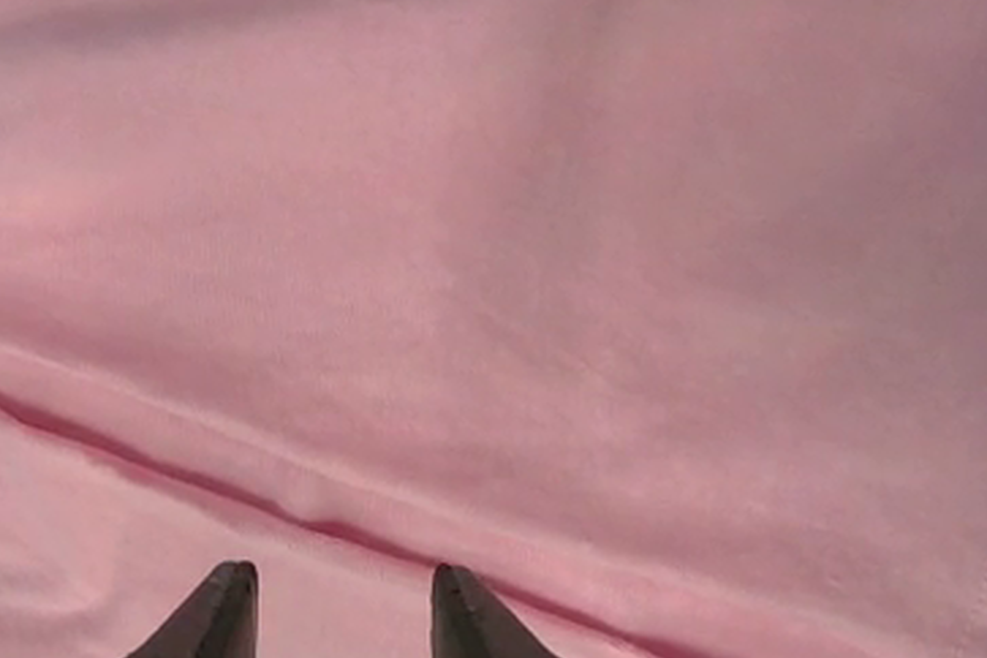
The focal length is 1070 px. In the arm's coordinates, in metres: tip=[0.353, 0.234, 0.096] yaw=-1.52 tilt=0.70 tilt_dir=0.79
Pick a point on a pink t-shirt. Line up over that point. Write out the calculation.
Pink t-shirt: at (20, 237)
Going straight down, the gripper lands at: (545, 413)
Offset right in the picture ≈ -0.134 m
Offset up in the picture ≈ 0.027 m
Picture right, in the arm's axes = (cos(yaw), sin(yaw)) = (cos(-1.52), sin(-1.52)) = (0.051, -0.999)
Picture up, in the arm's axes = (-sin(yaw), cos(yaw)) = (0.999, 0.051)
Move = offset right × picture right + offset up × picture up = -0.134 × (0.051, -0.999) + 0.027 × (0.999, 0.051) = (0.020, 0.135) m
New position = tip + move = (0.353, 0.234) + (0.020, 0.135) = (0.373, 0.369) m
Length of the move = √(0.020² + 0.135²) = 0.136 m
Lined up to begin with (within 0.02 m)? 0.136 ≥ 0.02, so no
